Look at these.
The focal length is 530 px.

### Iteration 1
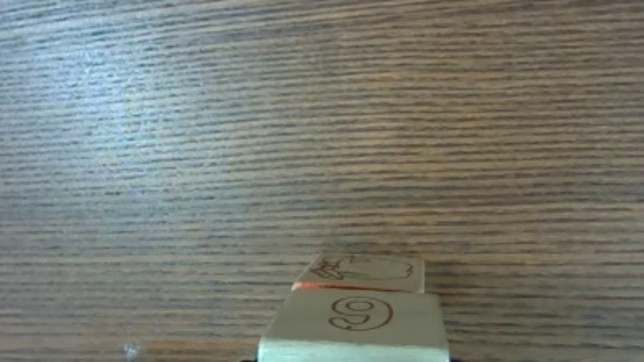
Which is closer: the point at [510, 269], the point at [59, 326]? the point at [510, 269]
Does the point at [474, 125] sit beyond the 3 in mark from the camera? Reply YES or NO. YES
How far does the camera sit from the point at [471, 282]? approximately 5.6 in

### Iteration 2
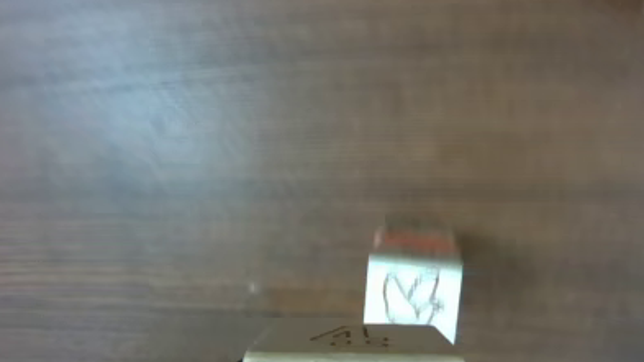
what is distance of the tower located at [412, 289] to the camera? approximately 7.0 in
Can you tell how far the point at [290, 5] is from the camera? approximately 9.0 in
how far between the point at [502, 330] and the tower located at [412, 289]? approximately 2.8 in

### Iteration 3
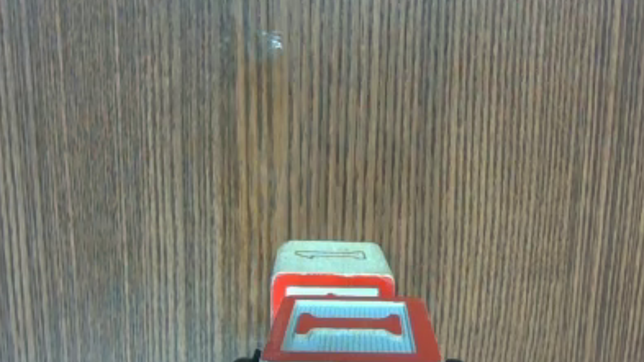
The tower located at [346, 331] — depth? approximately 3.5 in
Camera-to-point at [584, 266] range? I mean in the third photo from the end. approximately 5.4 in
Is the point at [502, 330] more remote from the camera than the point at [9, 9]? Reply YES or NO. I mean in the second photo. NO
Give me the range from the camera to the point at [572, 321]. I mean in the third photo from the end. approximately 5.4 in
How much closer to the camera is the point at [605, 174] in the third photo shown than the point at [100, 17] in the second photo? 3.7 in
